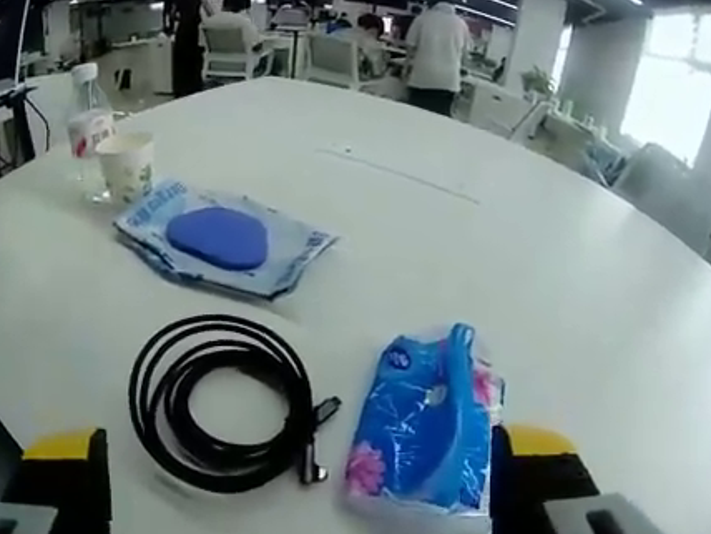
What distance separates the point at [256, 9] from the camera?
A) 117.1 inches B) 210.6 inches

A

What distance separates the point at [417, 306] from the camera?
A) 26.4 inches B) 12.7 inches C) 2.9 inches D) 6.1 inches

B

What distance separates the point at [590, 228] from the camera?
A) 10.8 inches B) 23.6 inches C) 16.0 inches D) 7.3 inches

B

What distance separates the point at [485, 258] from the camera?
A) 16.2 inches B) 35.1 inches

A

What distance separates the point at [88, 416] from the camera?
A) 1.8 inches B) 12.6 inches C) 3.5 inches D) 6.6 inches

D

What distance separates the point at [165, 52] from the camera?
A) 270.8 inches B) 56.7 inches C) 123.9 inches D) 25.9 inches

C

